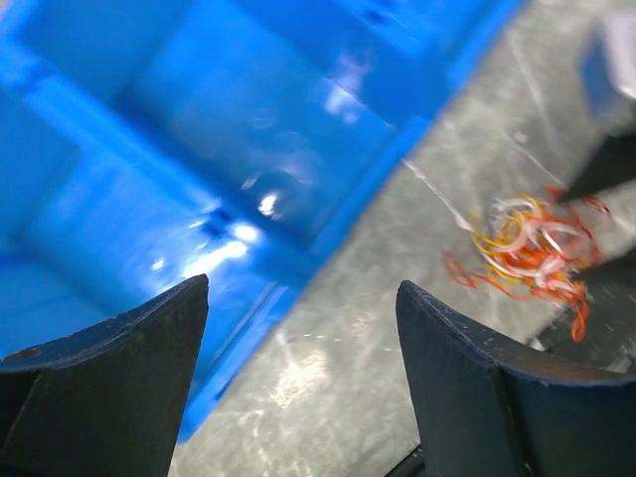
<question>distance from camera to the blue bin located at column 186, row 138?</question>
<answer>~32.9 cm.</answer>
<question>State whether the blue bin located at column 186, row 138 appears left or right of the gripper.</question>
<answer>Left.</answer>
